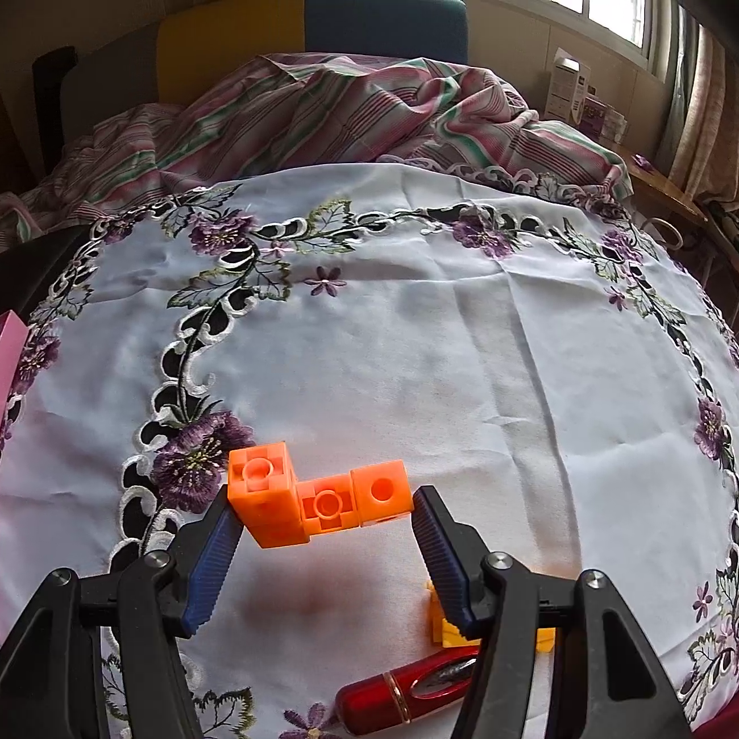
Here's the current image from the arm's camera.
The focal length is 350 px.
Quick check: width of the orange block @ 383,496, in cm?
1.9 cm
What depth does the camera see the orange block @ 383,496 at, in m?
0.114 m
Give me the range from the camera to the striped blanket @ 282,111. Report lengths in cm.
38.8 cm
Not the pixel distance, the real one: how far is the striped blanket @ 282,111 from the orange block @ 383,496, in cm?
54.1 cm
